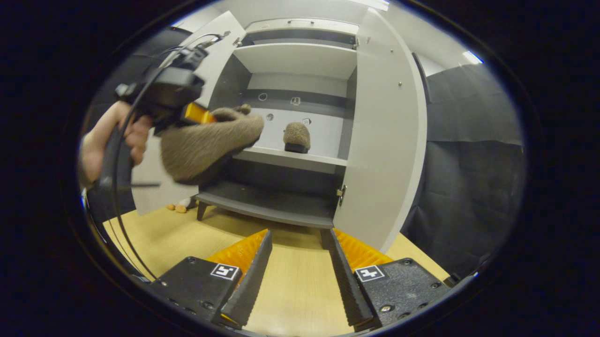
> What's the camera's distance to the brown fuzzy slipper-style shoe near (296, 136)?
36.0 cm.
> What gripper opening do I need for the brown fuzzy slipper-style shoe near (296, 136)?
Approximately 6.7 cm.
